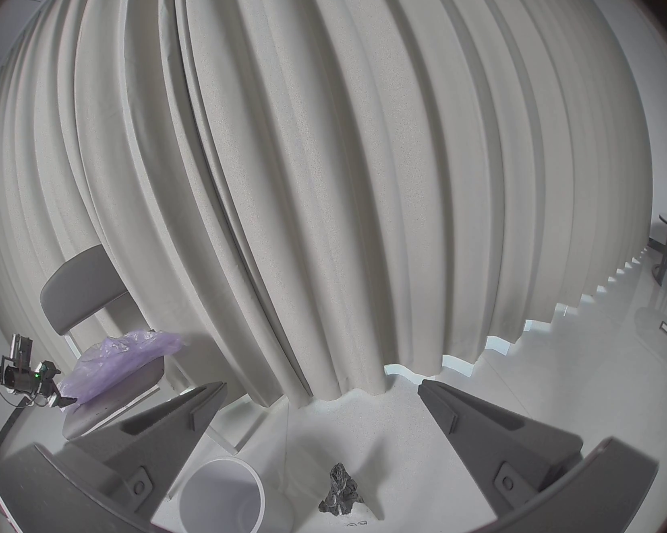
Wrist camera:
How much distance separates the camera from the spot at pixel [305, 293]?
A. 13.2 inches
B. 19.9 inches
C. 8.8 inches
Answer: B.
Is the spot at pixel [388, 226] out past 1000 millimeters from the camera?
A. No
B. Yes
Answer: A.
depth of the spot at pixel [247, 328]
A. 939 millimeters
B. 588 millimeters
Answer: B.
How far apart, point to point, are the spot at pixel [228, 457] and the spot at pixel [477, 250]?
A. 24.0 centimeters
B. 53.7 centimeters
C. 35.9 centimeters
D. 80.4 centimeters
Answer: D.
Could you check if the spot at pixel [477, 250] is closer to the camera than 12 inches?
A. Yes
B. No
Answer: B.
